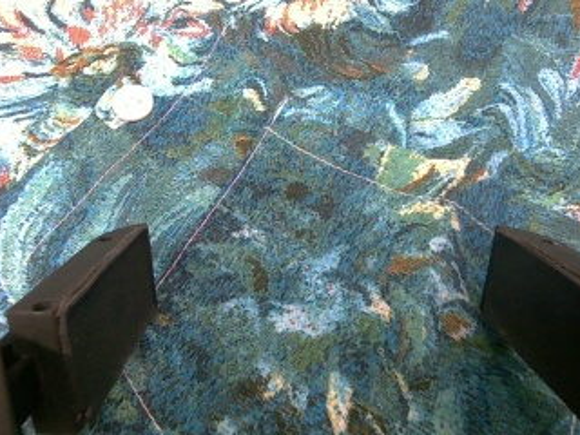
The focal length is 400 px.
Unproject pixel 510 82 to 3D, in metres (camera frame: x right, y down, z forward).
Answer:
(0.076, -0.047, 0.137)

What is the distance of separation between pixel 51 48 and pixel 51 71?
12mm

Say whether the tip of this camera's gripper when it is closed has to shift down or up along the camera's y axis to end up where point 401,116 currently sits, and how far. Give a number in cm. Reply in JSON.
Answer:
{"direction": "up", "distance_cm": 3.9}

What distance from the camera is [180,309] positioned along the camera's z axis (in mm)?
100

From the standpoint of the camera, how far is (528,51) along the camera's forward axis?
0.471ft

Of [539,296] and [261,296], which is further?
[261,296]

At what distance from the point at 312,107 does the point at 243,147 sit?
27 millimetres

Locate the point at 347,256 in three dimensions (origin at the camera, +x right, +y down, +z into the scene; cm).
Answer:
(1.5, 1.1, 10.7)

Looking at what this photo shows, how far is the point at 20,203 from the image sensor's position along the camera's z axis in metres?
0.11

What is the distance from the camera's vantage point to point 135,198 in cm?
11.4

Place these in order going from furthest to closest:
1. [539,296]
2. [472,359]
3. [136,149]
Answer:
[136,149] > [472,359] > [539,296]

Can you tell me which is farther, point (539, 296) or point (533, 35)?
point (533, 35)

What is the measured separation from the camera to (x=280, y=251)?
0.11 m

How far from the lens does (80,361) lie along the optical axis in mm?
63

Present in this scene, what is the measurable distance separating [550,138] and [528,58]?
1.41 inches

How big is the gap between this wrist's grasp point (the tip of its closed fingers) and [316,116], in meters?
0.04

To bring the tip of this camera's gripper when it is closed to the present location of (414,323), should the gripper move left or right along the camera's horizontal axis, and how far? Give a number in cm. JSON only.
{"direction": "right", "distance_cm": 2.5}

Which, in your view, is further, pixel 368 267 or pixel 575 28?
pixel 575 28

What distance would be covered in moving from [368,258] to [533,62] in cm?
9.9

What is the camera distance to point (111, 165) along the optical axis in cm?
12.0

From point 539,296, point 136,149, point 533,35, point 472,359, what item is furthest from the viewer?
point 533,35

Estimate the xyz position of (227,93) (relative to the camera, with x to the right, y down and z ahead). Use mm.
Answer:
(-21, -42, 133)

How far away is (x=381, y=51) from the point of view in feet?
0.47

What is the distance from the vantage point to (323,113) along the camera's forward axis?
13.0cm

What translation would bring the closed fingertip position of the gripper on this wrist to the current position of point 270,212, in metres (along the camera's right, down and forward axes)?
(-0.012, -0.008, 0.000)

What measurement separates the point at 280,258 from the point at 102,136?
2.78 inches

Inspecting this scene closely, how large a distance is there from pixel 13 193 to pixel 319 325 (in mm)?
98
